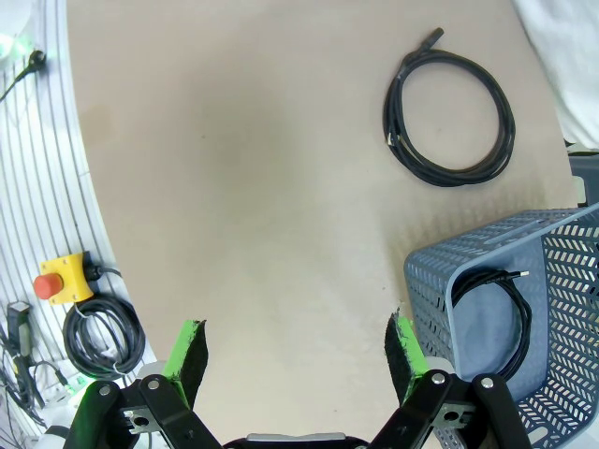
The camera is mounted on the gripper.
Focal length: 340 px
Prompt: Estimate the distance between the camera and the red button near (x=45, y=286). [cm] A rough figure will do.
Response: about 39cm

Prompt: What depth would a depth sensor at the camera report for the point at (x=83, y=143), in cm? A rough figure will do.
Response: about 33cm

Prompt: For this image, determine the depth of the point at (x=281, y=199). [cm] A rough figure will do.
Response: about 35cm

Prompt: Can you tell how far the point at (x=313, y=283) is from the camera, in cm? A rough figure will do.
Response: about 36cm

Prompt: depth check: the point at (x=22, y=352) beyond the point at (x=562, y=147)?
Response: yes

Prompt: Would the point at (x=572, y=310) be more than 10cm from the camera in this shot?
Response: yes

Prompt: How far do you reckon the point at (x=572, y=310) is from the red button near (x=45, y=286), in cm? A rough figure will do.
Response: about 72cm

